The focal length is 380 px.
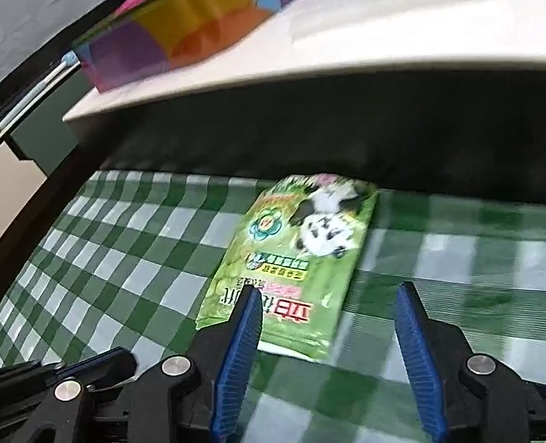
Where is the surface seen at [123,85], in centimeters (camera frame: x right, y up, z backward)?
(-16.9, 14.6, -37.6)

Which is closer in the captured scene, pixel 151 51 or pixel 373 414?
pixel 373 414

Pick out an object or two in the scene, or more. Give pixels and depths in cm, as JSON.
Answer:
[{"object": "green panda snack packet", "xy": [301, 266], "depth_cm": 22.4}]

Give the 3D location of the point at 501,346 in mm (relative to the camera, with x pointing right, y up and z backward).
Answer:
(107, -62, -149)

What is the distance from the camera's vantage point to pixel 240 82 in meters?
0.23

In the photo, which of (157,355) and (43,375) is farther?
(157,355)

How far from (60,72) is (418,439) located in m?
1.52

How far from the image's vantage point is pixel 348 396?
17.1 centimetres

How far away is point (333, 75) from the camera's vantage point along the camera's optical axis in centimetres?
19.0

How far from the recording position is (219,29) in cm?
27.6

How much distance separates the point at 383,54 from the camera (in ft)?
0.57

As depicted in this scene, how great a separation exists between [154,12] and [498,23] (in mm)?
256

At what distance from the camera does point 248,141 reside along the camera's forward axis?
0.906ft

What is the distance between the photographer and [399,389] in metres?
0.16

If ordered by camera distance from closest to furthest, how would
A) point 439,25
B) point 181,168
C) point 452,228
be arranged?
point 439,25 < point 452,228 < point 181,168

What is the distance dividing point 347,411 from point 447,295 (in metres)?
0.08

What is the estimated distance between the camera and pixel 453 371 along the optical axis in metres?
0.07

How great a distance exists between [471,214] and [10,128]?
1.35 meters
